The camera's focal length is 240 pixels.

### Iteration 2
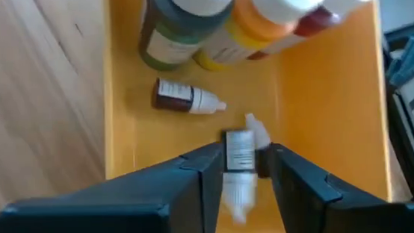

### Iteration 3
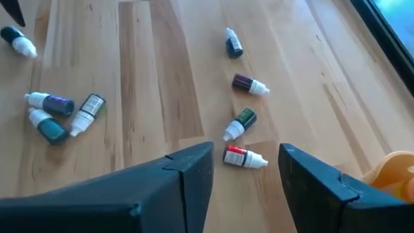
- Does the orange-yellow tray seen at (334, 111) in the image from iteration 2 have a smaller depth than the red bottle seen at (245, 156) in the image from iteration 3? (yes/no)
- yes
